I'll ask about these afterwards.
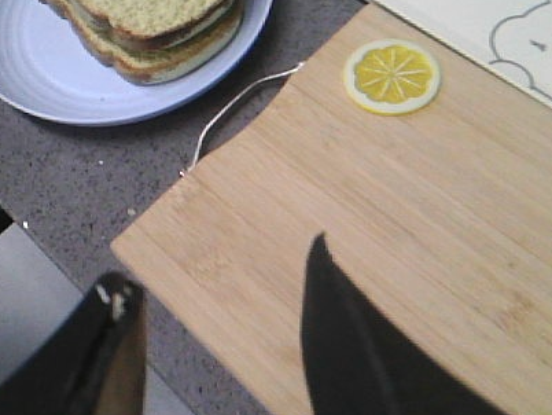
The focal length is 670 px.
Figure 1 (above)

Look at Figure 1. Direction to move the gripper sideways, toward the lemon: right.
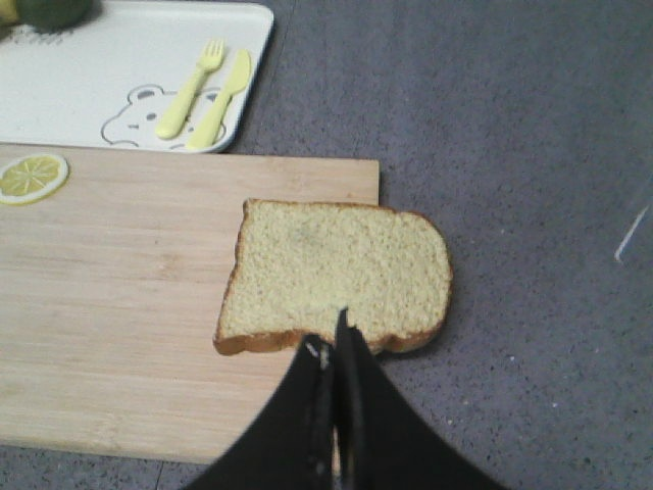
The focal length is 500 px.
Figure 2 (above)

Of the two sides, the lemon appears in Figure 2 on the left.
